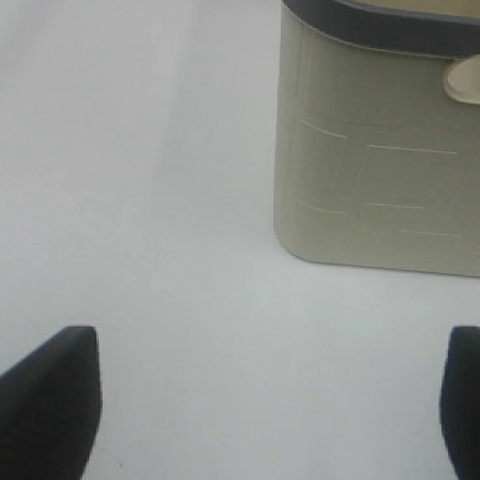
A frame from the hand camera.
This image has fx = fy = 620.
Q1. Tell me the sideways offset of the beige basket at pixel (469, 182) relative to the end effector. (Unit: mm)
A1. 111 mm to the right.

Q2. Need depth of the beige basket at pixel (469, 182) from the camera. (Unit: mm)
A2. 333 mm.

